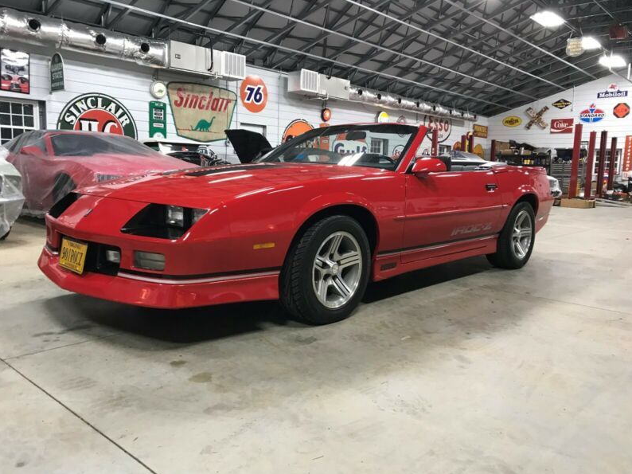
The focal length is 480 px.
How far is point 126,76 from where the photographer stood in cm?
1006

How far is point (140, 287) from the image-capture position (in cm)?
211

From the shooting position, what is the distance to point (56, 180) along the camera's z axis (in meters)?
5.27

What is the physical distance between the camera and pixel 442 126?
67.4 feet

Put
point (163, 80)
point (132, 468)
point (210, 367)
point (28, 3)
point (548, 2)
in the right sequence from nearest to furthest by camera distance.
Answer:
point (132, 468) → point (210, 367) → point (28, 3) → point (163, 80) → point (548, 2)

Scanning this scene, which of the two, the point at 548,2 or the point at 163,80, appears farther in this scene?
the point at 548,2

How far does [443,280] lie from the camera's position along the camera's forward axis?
12.5 ft

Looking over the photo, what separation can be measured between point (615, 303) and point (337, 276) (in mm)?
2070

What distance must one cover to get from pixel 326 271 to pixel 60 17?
28.6ft

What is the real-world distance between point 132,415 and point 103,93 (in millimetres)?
9554

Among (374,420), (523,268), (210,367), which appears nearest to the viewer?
(374,420)

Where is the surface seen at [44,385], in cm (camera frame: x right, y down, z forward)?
(-105, 57, 184)

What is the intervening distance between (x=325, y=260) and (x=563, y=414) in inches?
50.9

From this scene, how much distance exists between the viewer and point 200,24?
10.5 meters

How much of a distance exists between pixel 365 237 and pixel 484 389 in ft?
3.56

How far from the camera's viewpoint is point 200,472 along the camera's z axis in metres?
1.35

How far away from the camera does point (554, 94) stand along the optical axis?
22022 millimetres

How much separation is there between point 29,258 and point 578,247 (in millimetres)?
5947

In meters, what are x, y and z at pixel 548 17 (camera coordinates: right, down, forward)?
(5.60, -5.31, 11.50)

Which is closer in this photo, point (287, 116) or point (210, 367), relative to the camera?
point (210, 367)

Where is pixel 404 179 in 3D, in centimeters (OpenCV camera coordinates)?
(55, -35, 295)

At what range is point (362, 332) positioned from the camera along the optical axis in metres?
2.54

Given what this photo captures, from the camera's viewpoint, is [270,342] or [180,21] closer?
[270,342]
